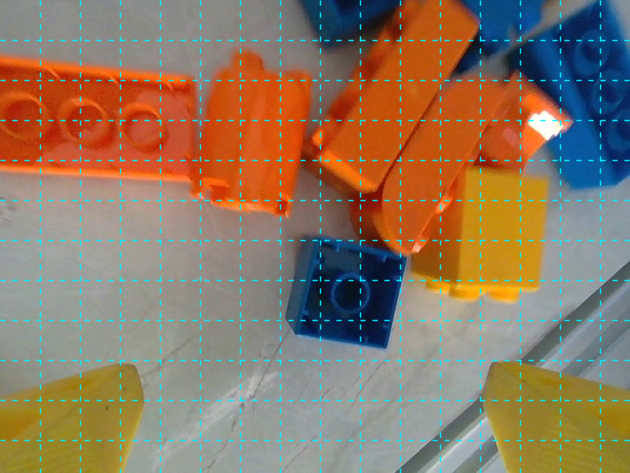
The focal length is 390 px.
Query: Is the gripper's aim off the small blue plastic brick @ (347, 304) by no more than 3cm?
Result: Yes
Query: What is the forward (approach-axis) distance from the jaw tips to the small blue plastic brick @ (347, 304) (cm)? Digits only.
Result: 3.8
